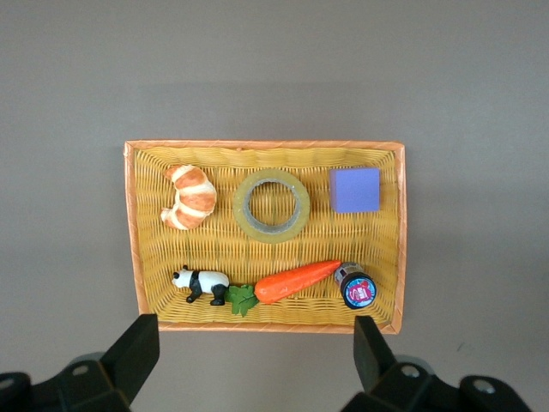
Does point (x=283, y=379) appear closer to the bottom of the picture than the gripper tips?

Yes

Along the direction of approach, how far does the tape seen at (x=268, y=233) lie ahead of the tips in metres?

0.327 m

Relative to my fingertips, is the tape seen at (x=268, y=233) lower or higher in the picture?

Higher

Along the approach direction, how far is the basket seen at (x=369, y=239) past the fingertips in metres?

0.366 m

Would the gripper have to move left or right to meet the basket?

Right

